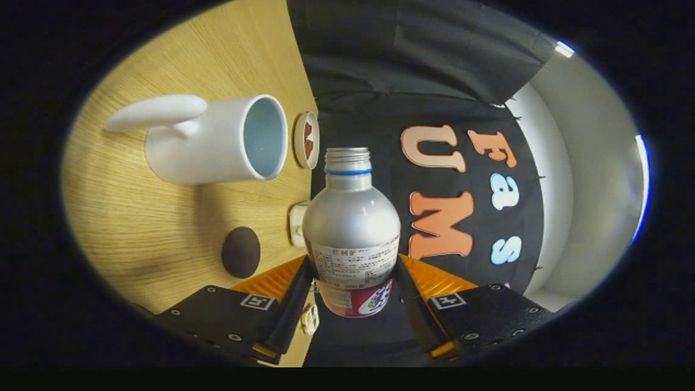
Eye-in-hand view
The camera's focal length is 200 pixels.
is the bottle thinner than 10 cm across
A: Yes B: No
Answer: A
Which lies at a shorter distance from the camera: the dark round coaster or the white cup?
A: the dark round coaster B: the white cup
Answer: B
Please give distance of the white cup seen at (220, 140) from the dark round coaster seen at (240, 251).
A: 31.4 cm B: 22.0 cm
Answer: B
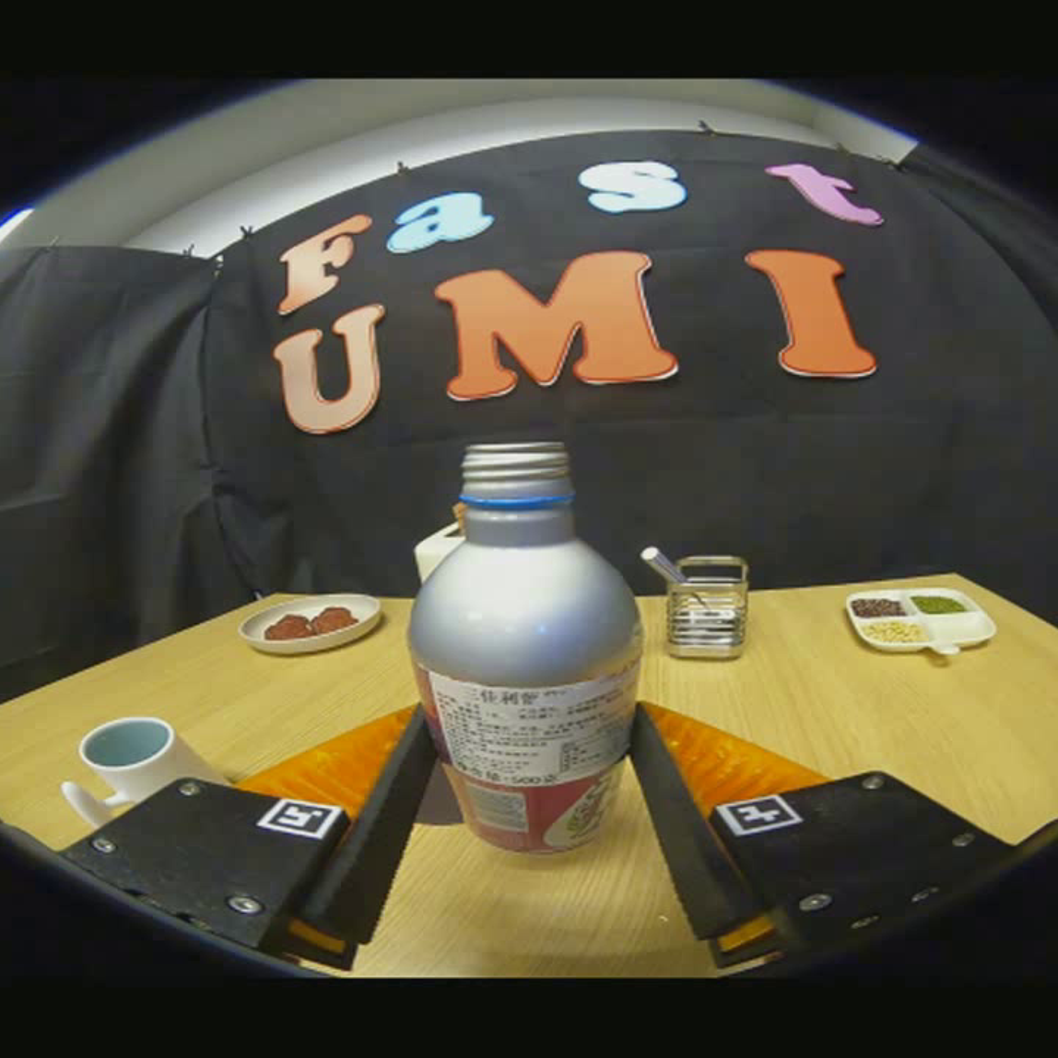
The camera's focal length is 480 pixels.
is the upright silver metal bottle thinner than 2 cm across
A: Yes B: No
Answer: B
Which lies at a shorter distance from the camera: the upright silver metal bottle or the white divided dish?
A: the white divided dish B: the upright silver metal bottle
Answer: B
Please give distance of the upright silver metal bottle seen at (525, 645) from the white divided dish seen at (920, 619).
A: 33.8 cm B: 15.1 cm C: 50.6 cm D: 22.6 cm
Answer: C
